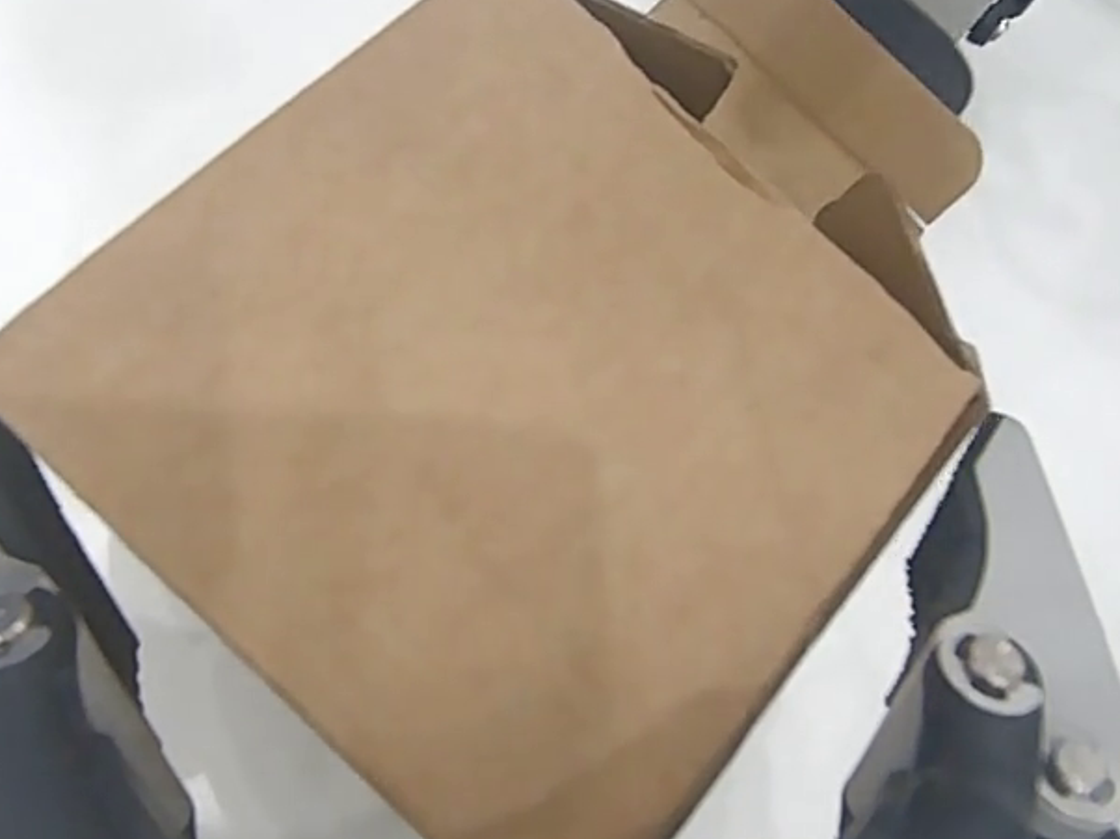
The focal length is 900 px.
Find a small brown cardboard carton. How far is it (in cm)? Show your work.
Pixel: (521, 391)
Endpoints: (299, 96), (829, 613)
Size in the image = √((829 - 299)² + (613 - 96)²) = 740 px
Actual size ≈ 8.6 cm
Distance from the camera = focal length × actual size / size in the image = 900 × 8.6 / 740 = 10.5 cm
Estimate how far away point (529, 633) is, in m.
0.09
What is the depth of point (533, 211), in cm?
10.1
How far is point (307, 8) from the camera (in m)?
0.19
